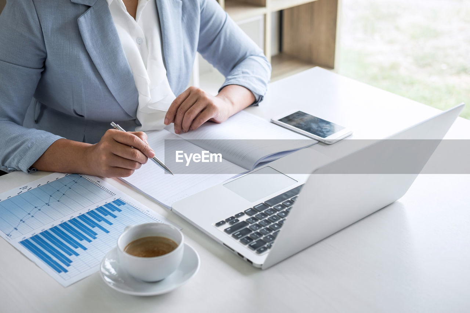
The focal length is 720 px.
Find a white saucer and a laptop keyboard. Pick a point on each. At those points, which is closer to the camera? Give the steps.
White saucer: at (144, 287), depth ≈ 98.0 cm
Laptop keyboard: at (260, 221), depth ≈ 109.0 cm
Depths: 98.0 < 109.0
Closer: white saucer
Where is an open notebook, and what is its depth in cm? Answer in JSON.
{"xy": [212, 142], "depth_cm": 133.0}
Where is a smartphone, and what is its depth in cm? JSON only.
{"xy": [312, 127], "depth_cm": 138.4}
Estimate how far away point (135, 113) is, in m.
1.452
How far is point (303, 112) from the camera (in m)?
1.456
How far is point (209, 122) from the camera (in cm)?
142.2
